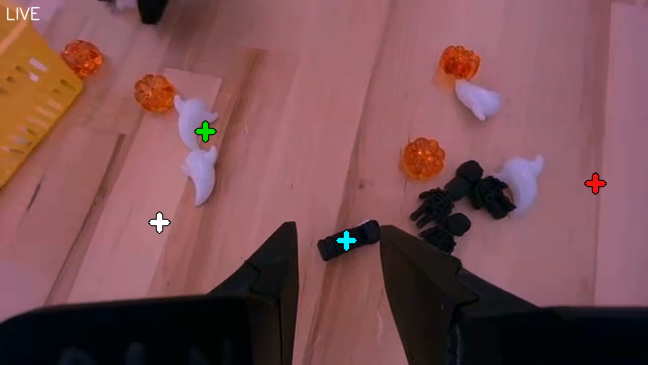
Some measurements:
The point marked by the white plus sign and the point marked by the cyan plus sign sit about 0.11 m from each other.
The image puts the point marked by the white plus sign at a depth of 0.19 m.
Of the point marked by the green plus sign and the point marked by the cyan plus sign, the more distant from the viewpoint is the point marked by the green plus sign.
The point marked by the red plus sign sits 0.18 m from the camera.
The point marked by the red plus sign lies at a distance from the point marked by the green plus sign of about 0.23 m.
